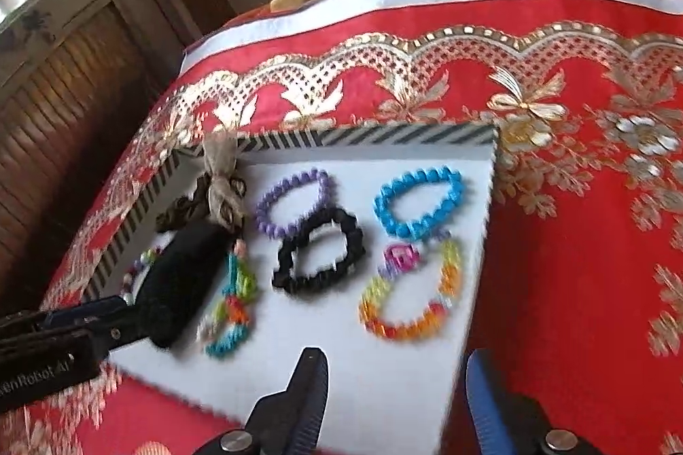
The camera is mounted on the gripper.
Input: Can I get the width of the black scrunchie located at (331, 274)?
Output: 7.0 cm
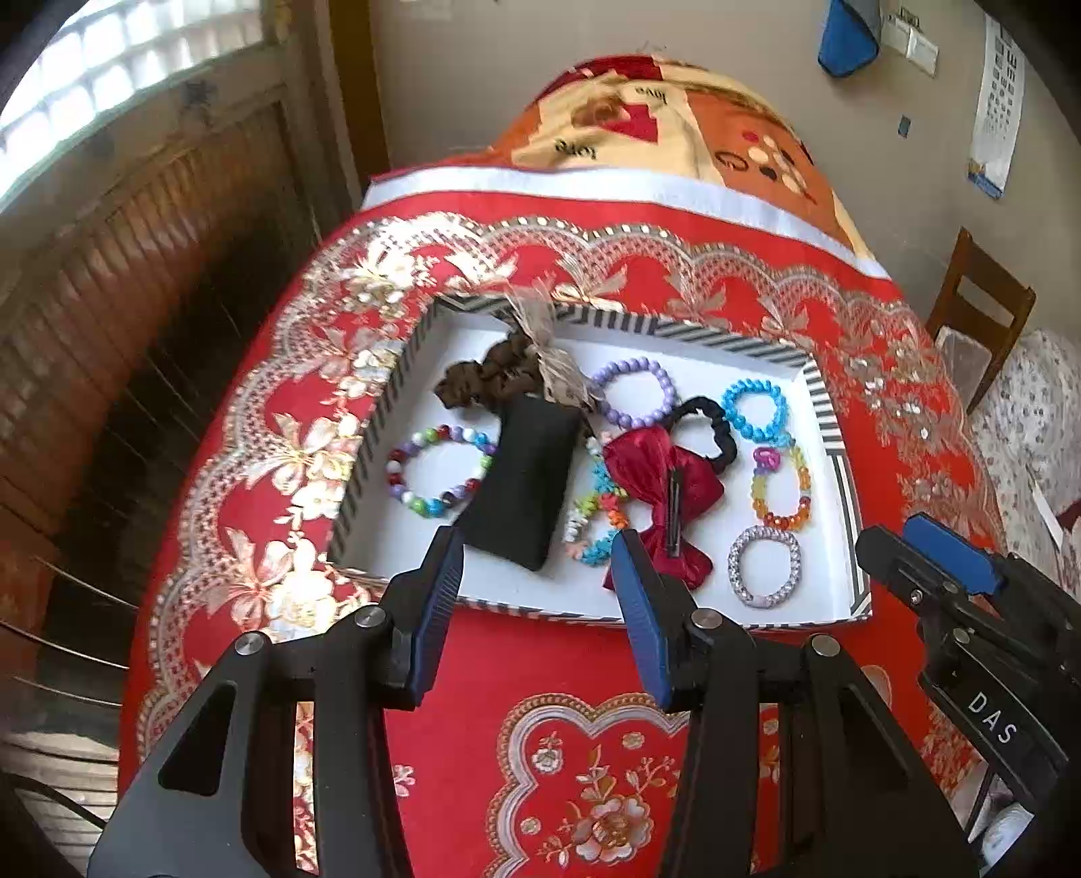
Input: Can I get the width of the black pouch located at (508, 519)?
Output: 4.6 cm
